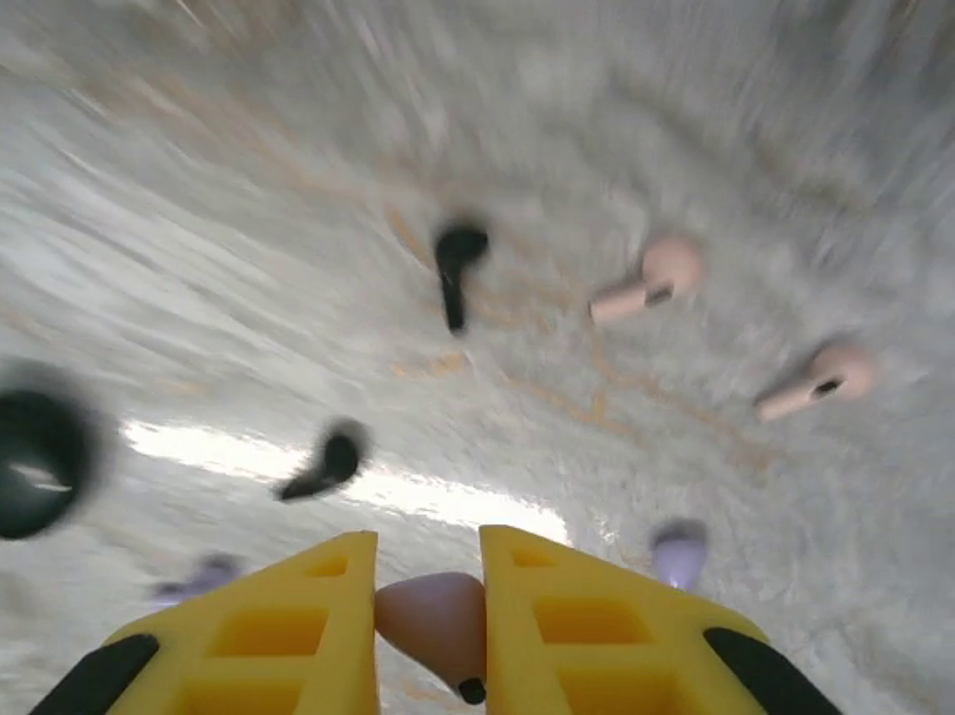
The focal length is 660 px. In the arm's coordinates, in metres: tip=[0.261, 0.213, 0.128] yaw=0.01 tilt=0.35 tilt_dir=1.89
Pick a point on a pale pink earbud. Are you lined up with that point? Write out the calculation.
Pale pink earbud: pixel (432, 612)
Going straight down, the gripper lands at: (430, 561)
Offset right in the image ≈ 0.002 m
Offset up in the image ≈ -0.002 m
Image right, in the arm's axes = (cos(yaw), sin(yaw)) = (cos(0.01), sin(0.01)) = (1.000, 0.010)
Image up, in the arm's axes = (-sin(yaw), cos(yaw)) = (-0.010, 1.000)
Move = offset right × image right + offset up × image up = 0.002 × (1.000, 0.010) + (-0.002) × (-0.010, 1.000) = (0.002, -0.002) m
New position = tip + move = (0.261, 0.213) + (0.002, -0.002) = (0.263, 0.211) m
Distance to move = √(0.002² + (-0.002)²) = 0.003 m
Lined up (within 0.02 m)? 0.003 < 0.02, so yes
